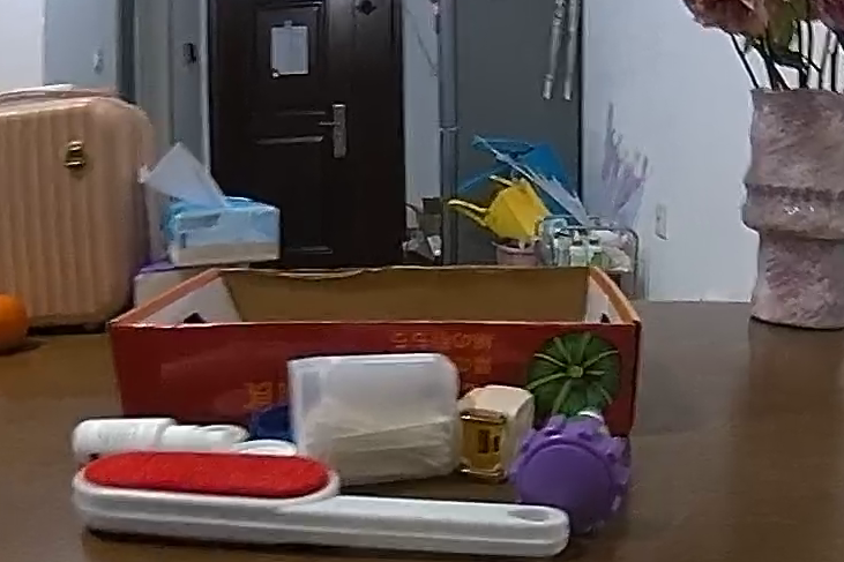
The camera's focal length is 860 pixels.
### If the white tube at x=157, y=435 is handed over to where the purple spiky ball at x=573, y=466 sits, which way does it travel in the image, right or left?
Right

### Which way would a fan aimed from the white tube at x=157, y=435 at the purple spiky ball at x=573, y=466 push the air, left or right as seen by the camera?
Right

